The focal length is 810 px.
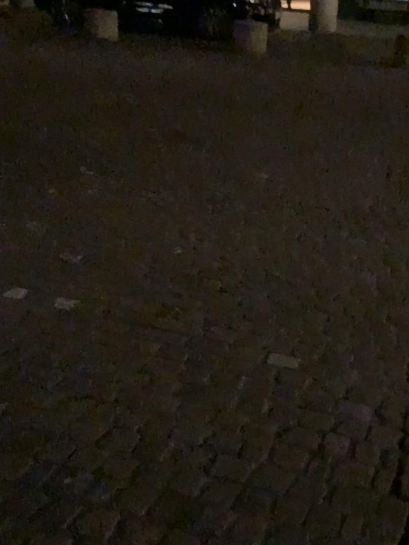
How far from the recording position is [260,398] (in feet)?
7.87

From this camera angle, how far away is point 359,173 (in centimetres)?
495

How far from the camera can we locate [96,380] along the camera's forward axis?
246cm

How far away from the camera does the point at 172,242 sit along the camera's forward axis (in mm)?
3684

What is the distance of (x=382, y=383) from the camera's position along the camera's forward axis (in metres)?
2.51

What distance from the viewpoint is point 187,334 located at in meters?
2.80

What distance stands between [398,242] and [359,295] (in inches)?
29.8

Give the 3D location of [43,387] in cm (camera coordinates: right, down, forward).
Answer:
(-47, 34, 241)

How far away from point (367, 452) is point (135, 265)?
1531 millimetres

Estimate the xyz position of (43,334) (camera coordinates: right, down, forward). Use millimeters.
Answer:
(-535, 206, 2744)

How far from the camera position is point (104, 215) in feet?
13.1

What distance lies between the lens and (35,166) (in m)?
4.76

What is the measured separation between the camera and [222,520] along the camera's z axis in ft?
6.12

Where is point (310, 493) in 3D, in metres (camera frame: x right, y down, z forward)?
(0.26, 0.55, 1.97)
